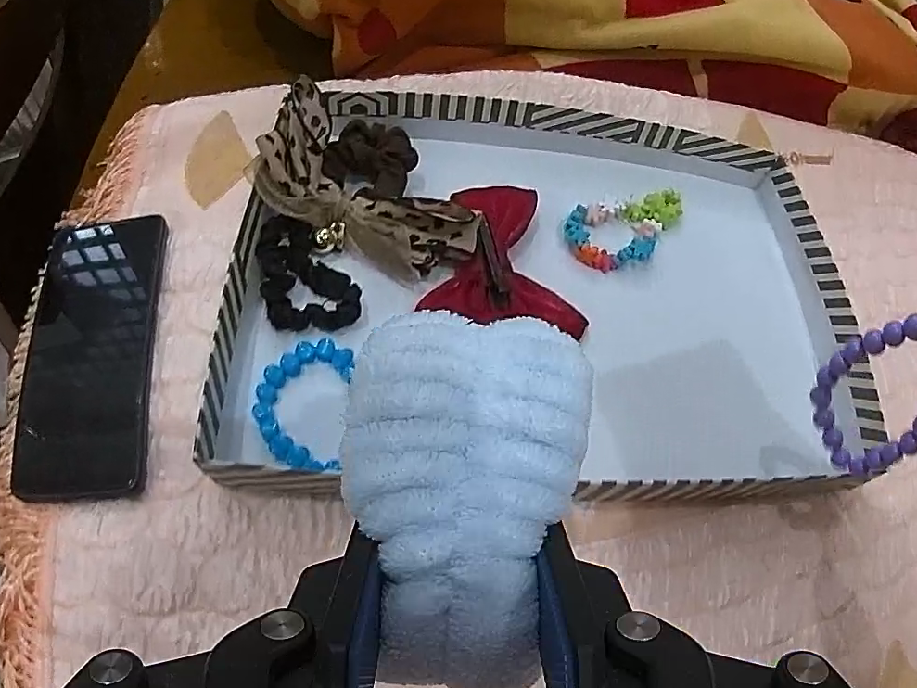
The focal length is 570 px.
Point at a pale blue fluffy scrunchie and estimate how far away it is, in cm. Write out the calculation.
Position in the image: (464, 420)
Endpoints: (342, 480), (562, 516)
Size in the image = √((562 - 342)² + (516 - 480)²) = 223 px
Real size ≈ 4.1 cm
Distance from the camera = focal length · real size / size in the image = 570 · 4.1 / 223 = 10.5 cm
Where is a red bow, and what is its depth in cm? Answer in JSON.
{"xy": [486, 290], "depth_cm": 26.9}
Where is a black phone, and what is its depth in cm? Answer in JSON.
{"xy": [83, 395], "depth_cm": 23.2}
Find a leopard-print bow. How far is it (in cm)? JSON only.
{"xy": [403, 232], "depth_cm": 27.7}
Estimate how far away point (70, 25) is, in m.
0.417
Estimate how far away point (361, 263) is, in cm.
28.4
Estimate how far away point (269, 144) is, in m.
0.253
